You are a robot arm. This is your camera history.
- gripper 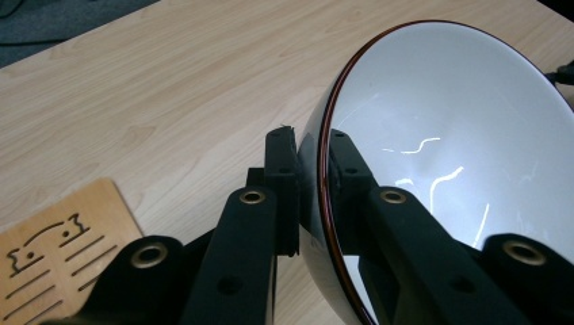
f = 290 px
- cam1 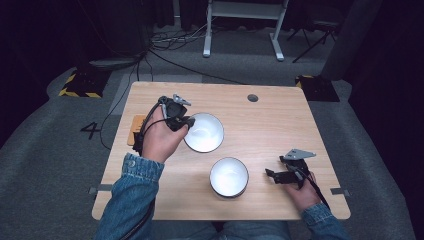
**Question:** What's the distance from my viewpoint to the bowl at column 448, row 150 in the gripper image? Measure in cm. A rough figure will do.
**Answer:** 17

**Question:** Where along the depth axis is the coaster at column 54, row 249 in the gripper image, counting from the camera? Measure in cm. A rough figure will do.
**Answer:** 26

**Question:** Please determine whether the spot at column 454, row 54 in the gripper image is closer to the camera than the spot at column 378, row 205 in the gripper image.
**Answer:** no

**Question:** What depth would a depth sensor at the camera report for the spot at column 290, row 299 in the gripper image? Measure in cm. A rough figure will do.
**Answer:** 25

